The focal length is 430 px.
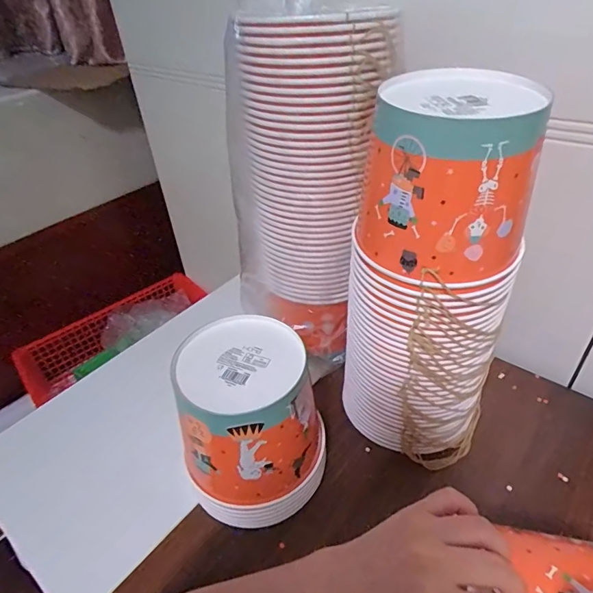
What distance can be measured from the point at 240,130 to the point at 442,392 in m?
0.37

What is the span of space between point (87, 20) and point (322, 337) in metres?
0.94

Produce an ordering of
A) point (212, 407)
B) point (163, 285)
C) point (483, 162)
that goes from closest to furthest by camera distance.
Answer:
point (483, 162), point (212, 407), point (163, 285)

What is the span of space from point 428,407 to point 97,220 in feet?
2.60

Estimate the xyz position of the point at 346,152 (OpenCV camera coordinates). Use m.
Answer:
(0.053, -0.150, 0.450)

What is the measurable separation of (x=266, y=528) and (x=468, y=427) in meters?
0.27

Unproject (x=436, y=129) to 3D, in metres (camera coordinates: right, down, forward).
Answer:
(0.101, -0.121, 0.311)

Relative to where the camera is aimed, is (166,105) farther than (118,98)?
Yes

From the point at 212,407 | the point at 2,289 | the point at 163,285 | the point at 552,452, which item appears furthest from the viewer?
the point at 163,285

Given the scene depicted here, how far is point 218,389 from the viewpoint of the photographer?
396 millimetres

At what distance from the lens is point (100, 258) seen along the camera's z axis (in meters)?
1.02

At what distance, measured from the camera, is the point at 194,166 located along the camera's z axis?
121.3 cm

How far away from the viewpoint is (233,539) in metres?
0.46

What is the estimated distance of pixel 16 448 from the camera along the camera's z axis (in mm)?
594

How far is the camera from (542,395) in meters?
0.59

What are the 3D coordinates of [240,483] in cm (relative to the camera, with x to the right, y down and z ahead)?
(-5.5, 18.0, 41.7)

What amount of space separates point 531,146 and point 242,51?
11.26 inches

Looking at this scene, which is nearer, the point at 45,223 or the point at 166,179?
the point at 45,223

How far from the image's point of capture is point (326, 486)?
1.626ft

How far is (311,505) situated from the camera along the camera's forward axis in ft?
1.57

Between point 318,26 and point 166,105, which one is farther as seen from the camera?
point 166,105

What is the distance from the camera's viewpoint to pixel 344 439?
543 mm

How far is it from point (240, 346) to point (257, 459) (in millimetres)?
111
